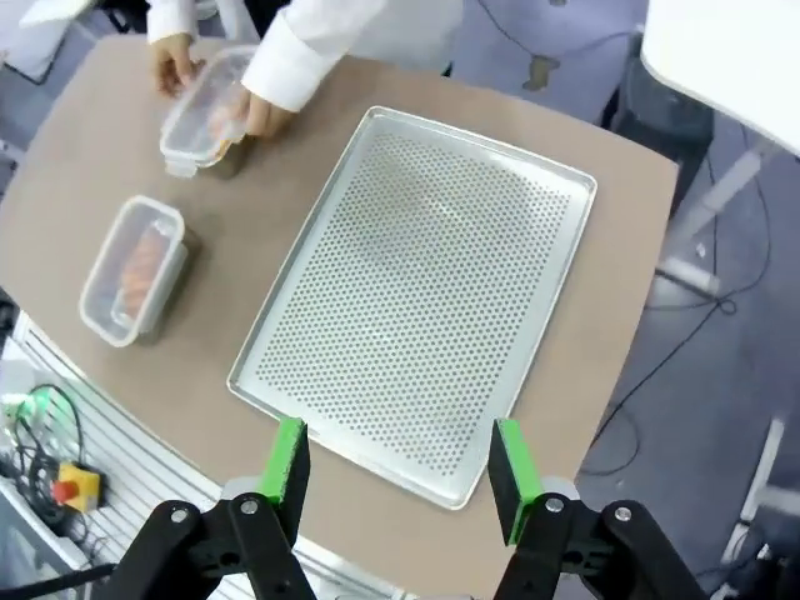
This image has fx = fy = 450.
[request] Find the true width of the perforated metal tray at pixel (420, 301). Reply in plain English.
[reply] Probably around 31.0 cm.
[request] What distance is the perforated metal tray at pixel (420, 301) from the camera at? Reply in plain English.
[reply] Maybe 50.3 cm.
